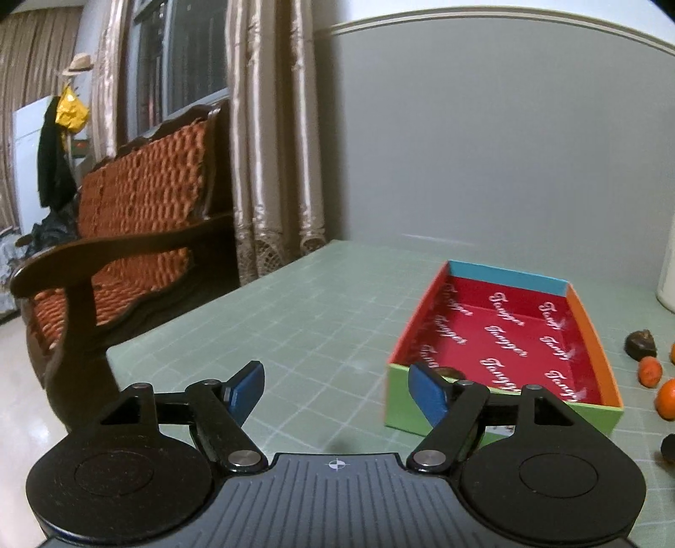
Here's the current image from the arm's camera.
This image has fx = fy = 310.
camera to the point at 497,202 distance pls
1. 25.2 centimetres
2. 54.5 centimetres
2.
Determine whether the point at 254,55 is located at a distance greater than 100 centimetres from the camera.
1. Yes
2. No
2.
how much further back is the point at 378,48 compared to the point at 429,383
1. 24.8 centimetres
2. 43.2 centimetres
2.
What is the distance between the point at 378,48 and the point at 419,237, measured point to point?
1. 44.8 centimetres
2. 22.4 centimetres
1.
Say the depth of the point at 419,237.
1. 65.9 centimetres
2. 132.1 centimetres
3. 264.7 centimetres
1.
How far away does the point at 319,53 sit from the point where this was shot?
1. 61.5 centimetres
2. 39.0 centimetres
1.
